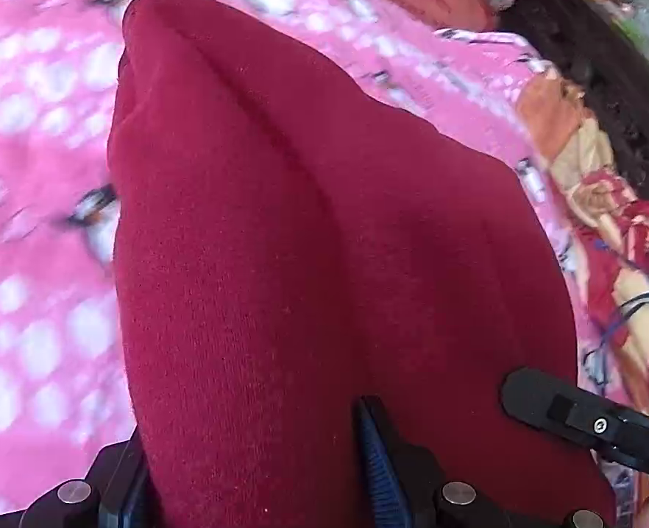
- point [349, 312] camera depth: 12cm
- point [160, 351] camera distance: 9cm
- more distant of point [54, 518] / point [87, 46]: point [87, 46]
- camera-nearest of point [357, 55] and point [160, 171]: point [160, 171]
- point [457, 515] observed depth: 7cm
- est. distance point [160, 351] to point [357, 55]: 29cm
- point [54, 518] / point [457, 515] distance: 7cm
